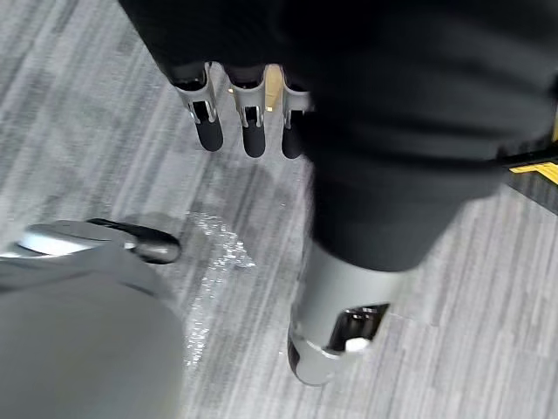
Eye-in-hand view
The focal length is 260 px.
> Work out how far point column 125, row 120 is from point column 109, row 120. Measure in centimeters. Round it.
Roughly 3cm.
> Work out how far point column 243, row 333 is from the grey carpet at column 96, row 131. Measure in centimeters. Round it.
Roughly 55cm.
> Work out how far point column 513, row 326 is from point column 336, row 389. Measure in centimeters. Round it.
Roughly 61cm.
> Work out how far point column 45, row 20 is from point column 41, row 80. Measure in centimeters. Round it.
Roughly 13cm.
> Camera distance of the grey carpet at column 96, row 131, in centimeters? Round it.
It's about 56cm away.
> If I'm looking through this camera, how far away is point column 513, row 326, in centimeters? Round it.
82cm.
